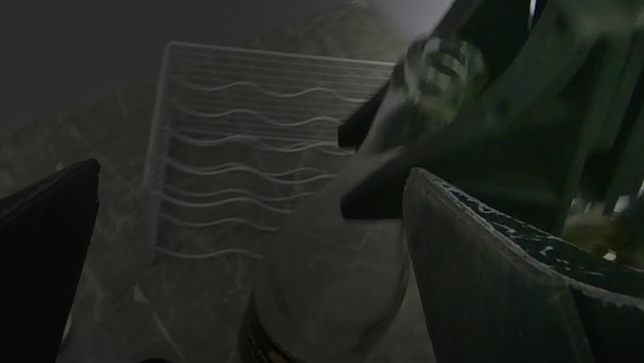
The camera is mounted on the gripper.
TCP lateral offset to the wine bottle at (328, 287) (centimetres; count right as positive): 3.4
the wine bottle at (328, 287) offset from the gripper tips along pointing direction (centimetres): 1.6
